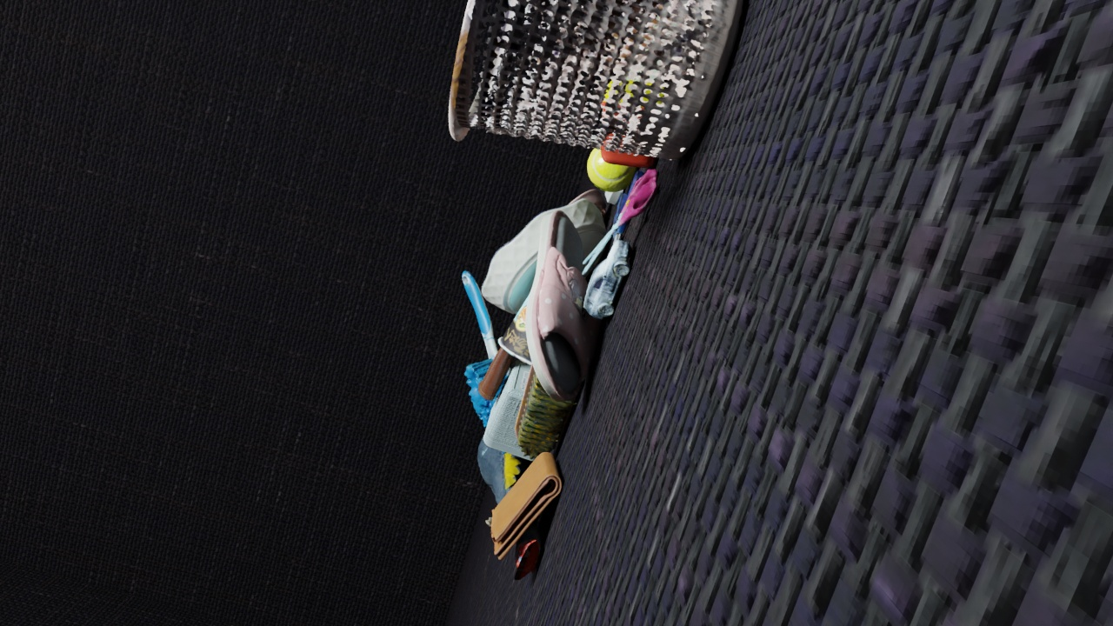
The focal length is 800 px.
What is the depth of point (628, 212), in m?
0.823
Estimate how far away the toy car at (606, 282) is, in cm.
83.4
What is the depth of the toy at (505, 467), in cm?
137.4
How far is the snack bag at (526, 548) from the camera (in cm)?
86.3
